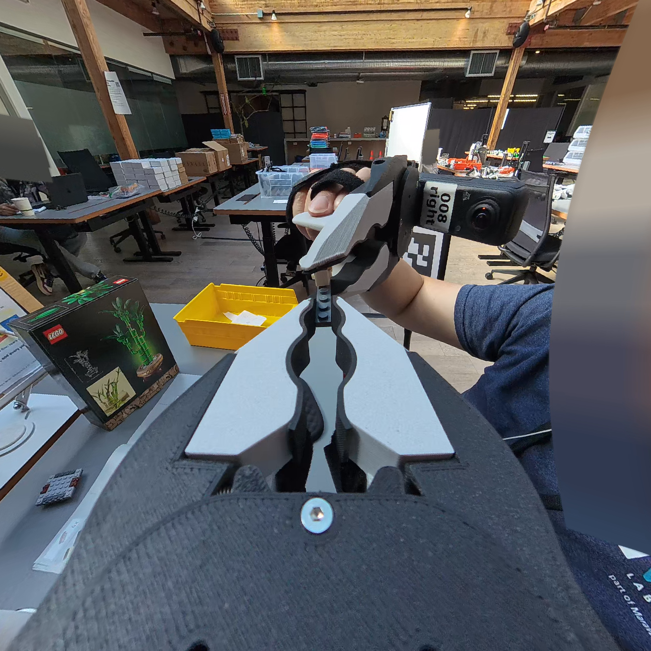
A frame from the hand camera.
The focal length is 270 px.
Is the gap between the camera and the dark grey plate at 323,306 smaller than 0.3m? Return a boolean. True
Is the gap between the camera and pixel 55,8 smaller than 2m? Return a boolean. False
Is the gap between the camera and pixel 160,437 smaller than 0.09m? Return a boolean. True
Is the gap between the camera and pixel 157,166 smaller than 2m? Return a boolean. False
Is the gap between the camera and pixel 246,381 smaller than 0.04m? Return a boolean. False
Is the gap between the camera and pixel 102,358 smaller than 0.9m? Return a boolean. True
